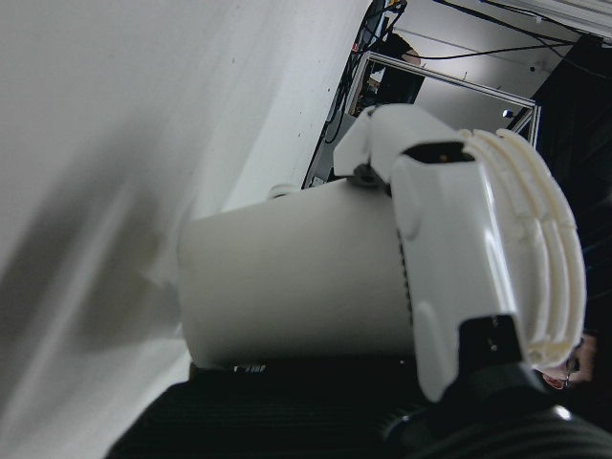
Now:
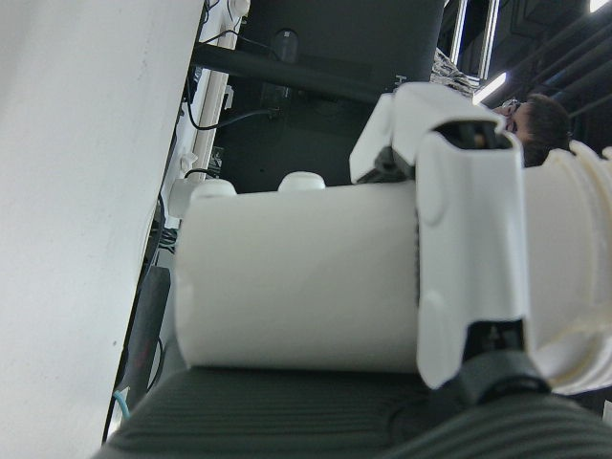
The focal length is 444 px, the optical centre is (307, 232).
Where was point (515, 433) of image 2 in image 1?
on the gripper
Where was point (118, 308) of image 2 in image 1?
out of view
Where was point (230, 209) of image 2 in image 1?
moved
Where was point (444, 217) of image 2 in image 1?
moved
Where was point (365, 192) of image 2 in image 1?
moved
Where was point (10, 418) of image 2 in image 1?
out of view
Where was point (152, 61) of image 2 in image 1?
hidden
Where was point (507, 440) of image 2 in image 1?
on the gripper
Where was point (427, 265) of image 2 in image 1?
moved
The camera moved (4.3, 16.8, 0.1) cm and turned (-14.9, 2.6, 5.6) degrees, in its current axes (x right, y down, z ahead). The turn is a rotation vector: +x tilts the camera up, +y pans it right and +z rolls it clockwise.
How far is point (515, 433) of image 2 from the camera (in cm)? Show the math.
In image 1: it moves with the camera, so can't triangulate
Depth by eye: about 6.7 cm
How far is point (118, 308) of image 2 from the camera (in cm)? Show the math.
In image 1: out of view, so can't triangulate
Depth by eye: about 48.4 cm
